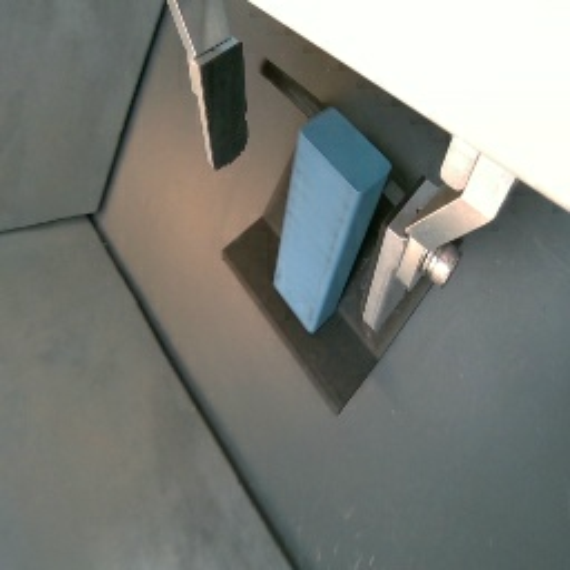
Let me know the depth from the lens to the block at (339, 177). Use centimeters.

16 cm

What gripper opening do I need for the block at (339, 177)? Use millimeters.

43 mm

